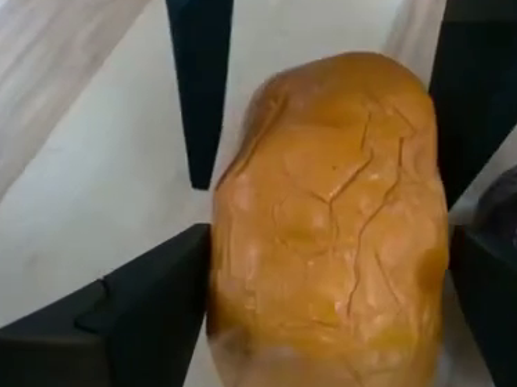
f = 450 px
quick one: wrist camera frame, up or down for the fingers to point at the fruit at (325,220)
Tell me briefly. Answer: Up.
